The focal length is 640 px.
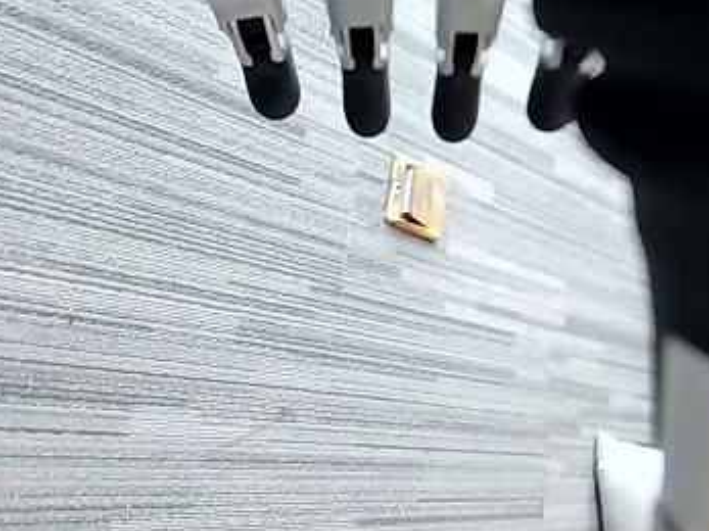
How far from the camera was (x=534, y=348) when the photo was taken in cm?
104.2

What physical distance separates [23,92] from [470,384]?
0.659 meters

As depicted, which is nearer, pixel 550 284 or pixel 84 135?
pixel 84 135

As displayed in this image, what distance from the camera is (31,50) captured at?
2.088 ft

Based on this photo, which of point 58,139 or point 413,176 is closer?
point 58,139

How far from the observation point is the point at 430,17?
94.2 cm

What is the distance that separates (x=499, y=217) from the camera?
3.314 ft

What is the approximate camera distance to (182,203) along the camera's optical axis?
709mm

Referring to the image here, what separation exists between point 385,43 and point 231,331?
1.982 feet

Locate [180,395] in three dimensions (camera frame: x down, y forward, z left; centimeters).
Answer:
(13.1, 69.8, 17.2)

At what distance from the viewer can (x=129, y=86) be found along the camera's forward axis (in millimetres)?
685

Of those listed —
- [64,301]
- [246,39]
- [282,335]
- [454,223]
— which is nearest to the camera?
[246,39]

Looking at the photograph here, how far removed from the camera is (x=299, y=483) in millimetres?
773

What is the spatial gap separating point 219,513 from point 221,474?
0.126ft

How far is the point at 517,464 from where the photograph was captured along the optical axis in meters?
0.998

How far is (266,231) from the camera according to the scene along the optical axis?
764 mm

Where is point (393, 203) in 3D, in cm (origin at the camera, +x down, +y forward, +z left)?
(-8.5, 87.2, -5.4)

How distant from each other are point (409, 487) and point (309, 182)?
42.3 cm

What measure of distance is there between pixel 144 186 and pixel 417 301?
38.5cm

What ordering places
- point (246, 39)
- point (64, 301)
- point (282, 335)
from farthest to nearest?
point (282, 335) → point (64, 301) → point (246, 39)

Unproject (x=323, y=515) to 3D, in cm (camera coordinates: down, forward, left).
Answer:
(29.6, 79.1, 3.2)

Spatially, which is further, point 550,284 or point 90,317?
point 550,284

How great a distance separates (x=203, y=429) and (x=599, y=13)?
0.703 m
